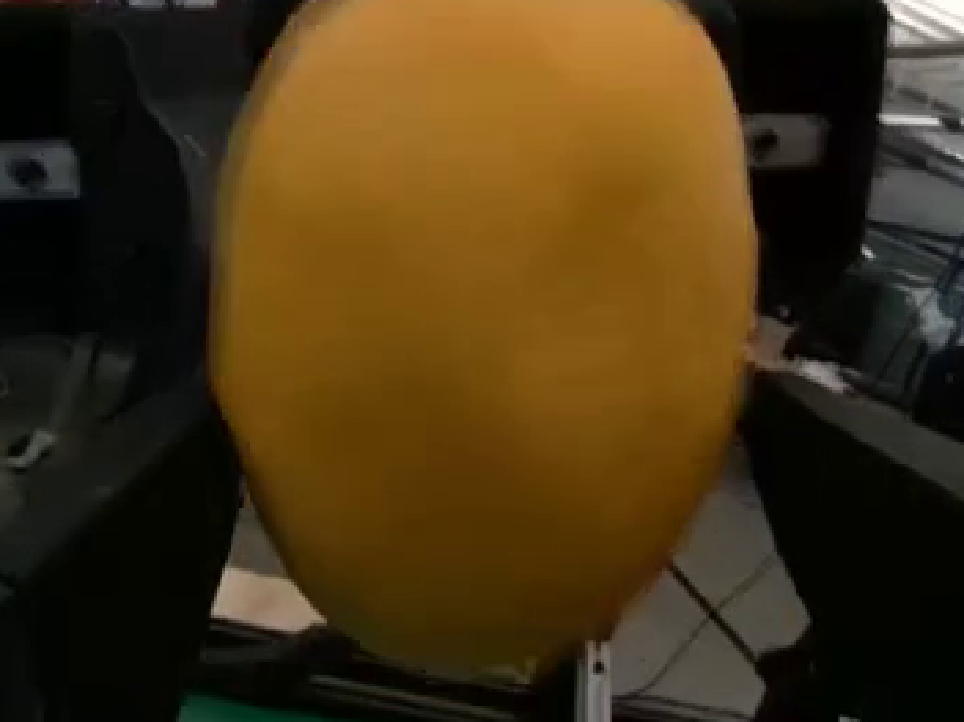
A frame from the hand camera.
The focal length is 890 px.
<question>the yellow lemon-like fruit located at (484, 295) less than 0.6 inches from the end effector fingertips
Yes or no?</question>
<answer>no</answer>
